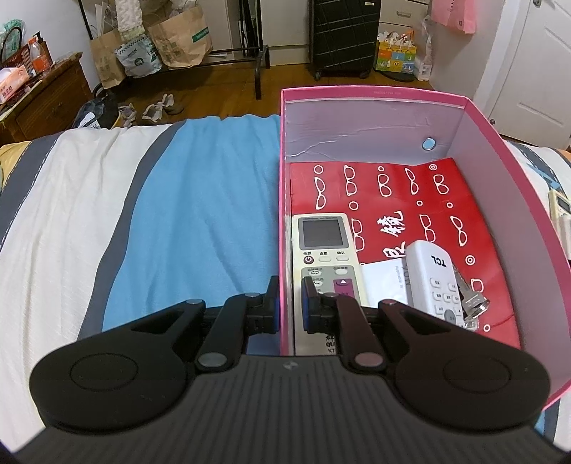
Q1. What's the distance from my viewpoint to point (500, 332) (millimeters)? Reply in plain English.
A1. The z-distance from the camera to point (500, 332) is 159 mm.

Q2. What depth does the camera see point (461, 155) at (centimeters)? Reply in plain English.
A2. From the lens, point (461, 155) is about 25.3 cm away.

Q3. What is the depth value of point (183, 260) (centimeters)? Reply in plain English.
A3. The estimated depth of point (183, 260) from the camera is 25.0 cm.

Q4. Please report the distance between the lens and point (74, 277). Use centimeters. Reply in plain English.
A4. Point (74, 277) lies at roughly 23.3 cm from the camera.

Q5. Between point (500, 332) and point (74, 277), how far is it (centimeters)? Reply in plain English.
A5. The distance separating point (74, 277) and point (500, 332) is roughly 44.1 cm.

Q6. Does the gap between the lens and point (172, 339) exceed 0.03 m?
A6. Yep

